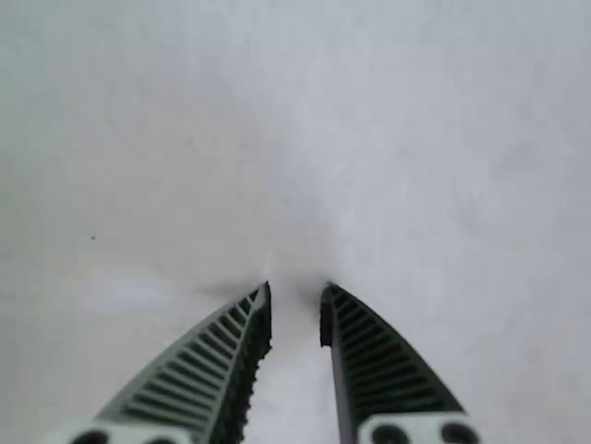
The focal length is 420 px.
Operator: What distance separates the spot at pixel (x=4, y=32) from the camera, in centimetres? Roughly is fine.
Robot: 10 centimetres.
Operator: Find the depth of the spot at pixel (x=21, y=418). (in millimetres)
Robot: 138 millimetres.
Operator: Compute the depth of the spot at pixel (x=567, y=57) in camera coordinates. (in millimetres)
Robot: 108 millimetres.
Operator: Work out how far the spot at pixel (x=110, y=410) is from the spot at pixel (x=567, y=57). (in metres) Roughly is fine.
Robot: 0.13 metres.
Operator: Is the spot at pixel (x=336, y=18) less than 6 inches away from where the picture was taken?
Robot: Yes.
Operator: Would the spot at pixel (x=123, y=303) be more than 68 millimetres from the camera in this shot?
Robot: Yes.
